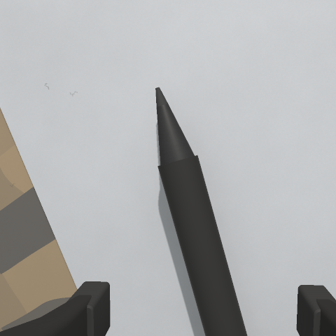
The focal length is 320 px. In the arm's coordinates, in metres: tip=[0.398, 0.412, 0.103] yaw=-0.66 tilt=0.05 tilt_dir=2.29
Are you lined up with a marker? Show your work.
Marker: at (197, 228)
Going straight down, the gripper lands at: (207, 271)
Gap right in the image ≈ -0.004 m
Gap up in the image ≈ 0.018 m
Image right, in the arm's axes = (cos(yaw), sin(yaw)) = (cos(-0.66), sin(-0.66)) = (0.790, -0.613)
Image up, in the arm's axes = (-sin(yaw), cos(yaw)) = (0.613, 0.790)
Move = gap right × image right + gap up × image up = -0.004 × (0.790, -0.613) + 0.018 × (0.613, 0.790) = (0.008, 0.017) m
Goal = tip + move = (0.398, 0.412) + (0.008, 0.017) = (0.406, 0.429) m
Length of the move = √(0.008² + 0.017²) = 0.019 m
Lined up (within 0.02 m)? 0.019 < 0.02, so yes
